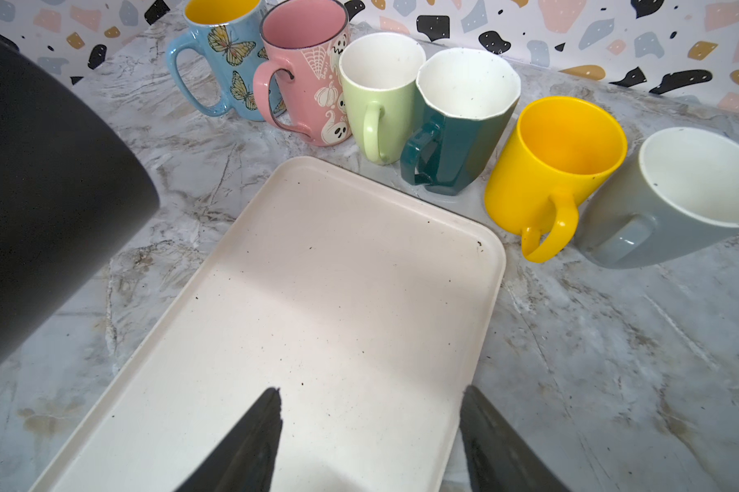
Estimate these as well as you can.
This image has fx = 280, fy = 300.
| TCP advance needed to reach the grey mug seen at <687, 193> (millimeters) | 148 |
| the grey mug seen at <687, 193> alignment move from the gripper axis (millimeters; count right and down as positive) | (254, -22) |
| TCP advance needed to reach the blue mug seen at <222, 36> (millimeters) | 287 |
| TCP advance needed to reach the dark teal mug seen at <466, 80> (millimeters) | 230 |
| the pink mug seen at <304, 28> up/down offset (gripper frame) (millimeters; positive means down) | -149 |
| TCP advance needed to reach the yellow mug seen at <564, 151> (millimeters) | 204 |
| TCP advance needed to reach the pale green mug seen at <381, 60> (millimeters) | 278 |
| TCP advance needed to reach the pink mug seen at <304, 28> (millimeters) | 308 |
